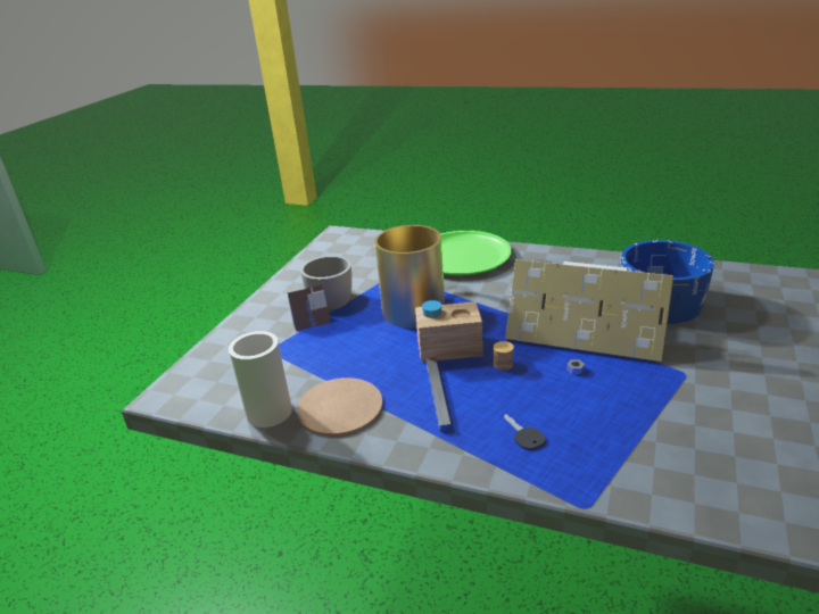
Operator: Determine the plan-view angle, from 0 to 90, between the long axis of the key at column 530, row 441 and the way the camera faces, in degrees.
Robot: 26
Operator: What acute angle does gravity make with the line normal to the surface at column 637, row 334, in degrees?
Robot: 59
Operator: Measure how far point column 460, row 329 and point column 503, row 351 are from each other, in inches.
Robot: 2
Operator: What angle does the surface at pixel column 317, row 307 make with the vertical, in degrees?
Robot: 21
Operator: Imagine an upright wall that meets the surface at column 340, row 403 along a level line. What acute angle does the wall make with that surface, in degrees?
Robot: 90
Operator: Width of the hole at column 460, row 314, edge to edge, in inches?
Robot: 1
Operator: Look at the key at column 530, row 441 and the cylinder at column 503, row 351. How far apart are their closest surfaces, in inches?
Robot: 3
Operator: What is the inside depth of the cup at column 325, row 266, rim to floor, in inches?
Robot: 2
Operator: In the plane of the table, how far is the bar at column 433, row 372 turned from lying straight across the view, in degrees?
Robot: 85
